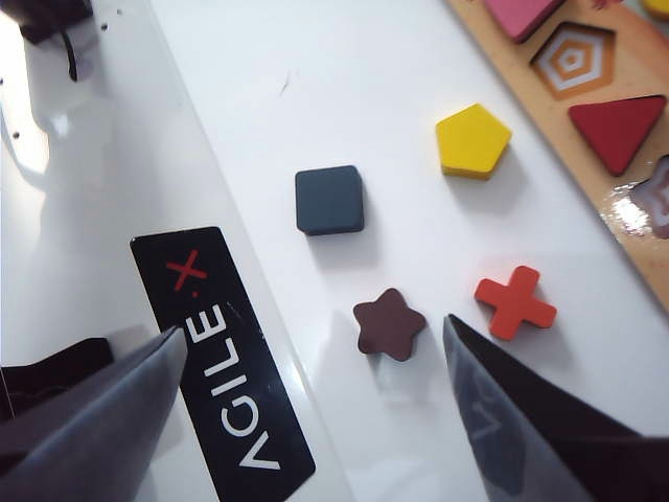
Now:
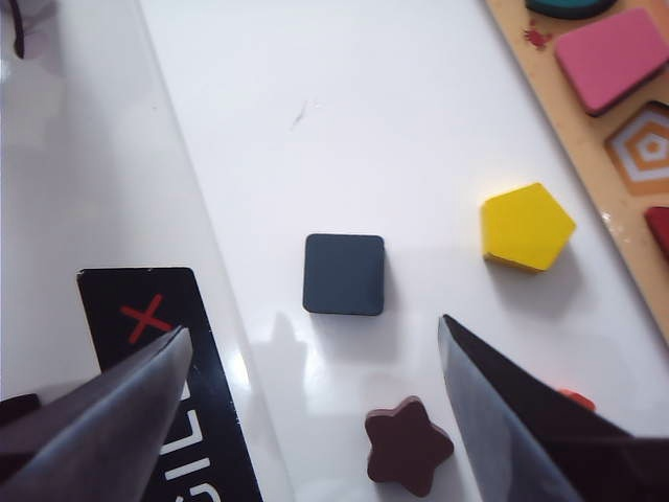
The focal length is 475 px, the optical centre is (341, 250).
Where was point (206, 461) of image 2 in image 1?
[243, 377]
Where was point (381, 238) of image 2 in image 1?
[354, 167]
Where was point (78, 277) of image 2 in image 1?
[131, 244]
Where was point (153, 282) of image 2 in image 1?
[189, 241]
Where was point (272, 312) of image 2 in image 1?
[277, 238]
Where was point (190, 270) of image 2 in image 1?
[217, 228]
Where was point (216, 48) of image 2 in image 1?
[219, 42]
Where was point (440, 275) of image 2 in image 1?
[408, 191]
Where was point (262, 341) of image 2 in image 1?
[272, 262]
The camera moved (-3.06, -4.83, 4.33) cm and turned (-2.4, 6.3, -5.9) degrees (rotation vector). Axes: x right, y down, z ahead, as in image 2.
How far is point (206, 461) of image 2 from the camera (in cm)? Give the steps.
Same point in image 1: (243, 377)
Lens distortion: small
Without the rotation = (243, 377) rotated by (2.4, -6.3, 5.9) degrees = (176, 346)
Disparity in y = 346 − 461 = -115 px
Pixels from centre = 346 − 250 = 96 px
Depth = (focal length × move down − pixels from centre × move ahead) ÷ disparity = (475 × (-4.83) − 96 × 4.33) ÷ (-115) = (-2294.25 − 415.68) ÷ (-115) = -2709.93 ÷ (-115) = 23.6 cm
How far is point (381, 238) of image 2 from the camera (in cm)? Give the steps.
Same point in image 1: (354, 167)
Lens distortion: small
Without the rotation = (354, 167) rotated by (2.4, -6.3, 5.9) degrees = (311, 145)
Disparity in y = 145 − 238 = -93 px
Pixels from centre = 145 − 250 = -105 px
Depth = (focal length × move down − pixels from centre × move ahead) ÷ disparity = (475 × (-4.83) − (-105) × 4.33) ÷ (-93) = (-2294.25 − (-454.65)) ÷ (-93) = -1839.6 ÷ (-93) = 19.8 cm
